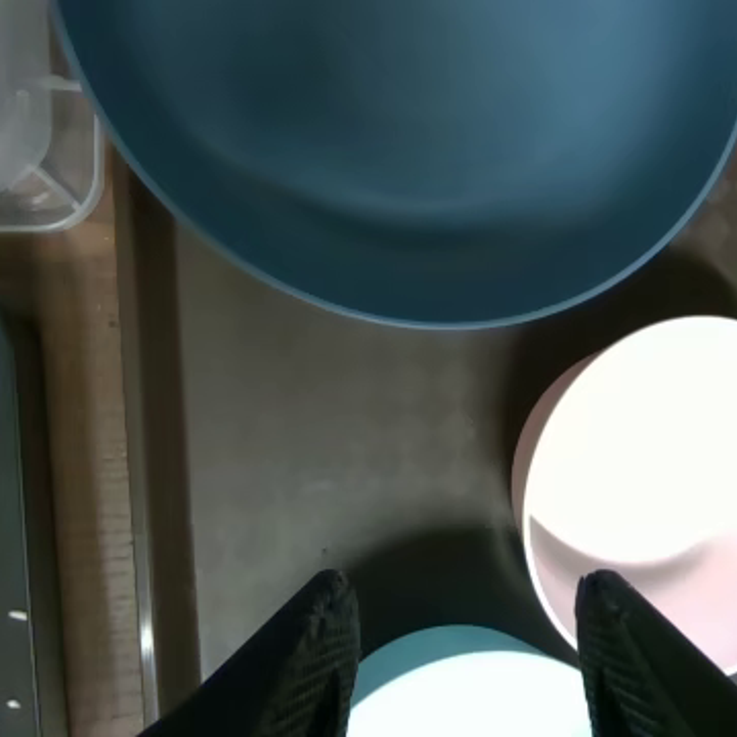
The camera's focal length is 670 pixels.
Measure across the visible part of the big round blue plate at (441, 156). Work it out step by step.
True size ≈ 17.0 cm
Edge pixels: (132, 163), (721, 163)
Apparent size = 721 - 132 = 589 px
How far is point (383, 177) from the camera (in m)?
0.23
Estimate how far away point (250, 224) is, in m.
0.19
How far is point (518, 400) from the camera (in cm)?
24.8
